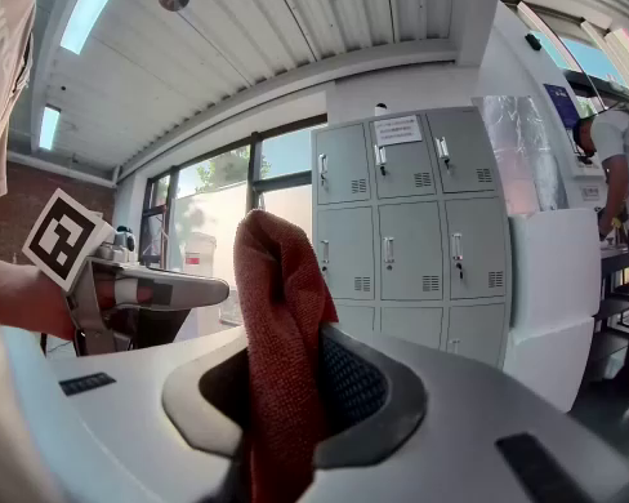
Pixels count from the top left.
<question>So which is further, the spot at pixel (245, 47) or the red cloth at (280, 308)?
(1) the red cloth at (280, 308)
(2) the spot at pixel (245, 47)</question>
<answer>2</answer>
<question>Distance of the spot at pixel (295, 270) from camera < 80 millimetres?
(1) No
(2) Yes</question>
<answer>1</answer>
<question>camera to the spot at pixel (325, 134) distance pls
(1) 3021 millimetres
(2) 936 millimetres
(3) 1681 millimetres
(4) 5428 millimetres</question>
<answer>2</answer>
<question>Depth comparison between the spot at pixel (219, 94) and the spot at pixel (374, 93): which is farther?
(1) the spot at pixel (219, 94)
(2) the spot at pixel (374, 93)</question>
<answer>1</answer>
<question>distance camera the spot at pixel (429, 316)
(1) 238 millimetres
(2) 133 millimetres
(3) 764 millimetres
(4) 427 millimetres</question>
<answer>3</answer>
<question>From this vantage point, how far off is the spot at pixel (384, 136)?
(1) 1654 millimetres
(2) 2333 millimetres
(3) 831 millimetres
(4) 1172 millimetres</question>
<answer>3</answer>
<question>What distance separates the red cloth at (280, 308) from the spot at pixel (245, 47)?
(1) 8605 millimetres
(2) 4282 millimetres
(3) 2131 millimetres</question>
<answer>3</answer>
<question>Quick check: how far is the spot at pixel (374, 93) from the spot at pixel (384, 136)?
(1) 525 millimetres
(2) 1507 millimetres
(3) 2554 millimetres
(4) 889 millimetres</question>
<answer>4</answer>
